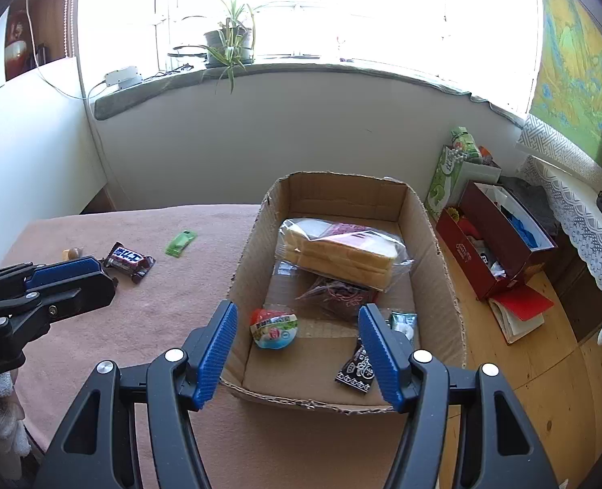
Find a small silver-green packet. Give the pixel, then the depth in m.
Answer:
(403,324), 0.207 m

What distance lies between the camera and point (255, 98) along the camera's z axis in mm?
574

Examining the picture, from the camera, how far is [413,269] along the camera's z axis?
25.6 cm

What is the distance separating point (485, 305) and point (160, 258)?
72.7 centimetres

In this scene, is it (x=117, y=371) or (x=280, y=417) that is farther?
(x=280, y=417)

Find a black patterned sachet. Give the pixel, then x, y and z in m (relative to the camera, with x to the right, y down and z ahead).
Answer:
(357, 370), at (0.045, 0.100, 0.177)

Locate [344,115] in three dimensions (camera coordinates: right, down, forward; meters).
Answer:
(0.121, -0.357, 0.616)

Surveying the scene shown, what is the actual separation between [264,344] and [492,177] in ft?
2.71

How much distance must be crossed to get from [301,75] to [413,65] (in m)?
1.03

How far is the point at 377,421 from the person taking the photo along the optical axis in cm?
15.4

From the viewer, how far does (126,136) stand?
1.953 ft

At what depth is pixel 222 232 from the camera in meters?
0.32

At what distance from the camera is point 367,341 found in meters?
0.10

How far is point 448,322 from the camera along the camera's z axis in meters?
0.17

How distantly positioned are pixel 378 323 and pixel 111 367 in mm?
107

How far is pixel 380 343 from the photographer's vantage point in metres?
0.09

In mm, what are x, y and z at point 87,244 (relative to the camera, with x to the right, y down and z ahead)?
(-350, 0, 296)

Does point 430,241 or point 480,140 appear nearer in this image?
point 430,241

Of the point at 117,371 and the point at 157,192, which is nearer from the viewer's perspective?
the point at 117,371
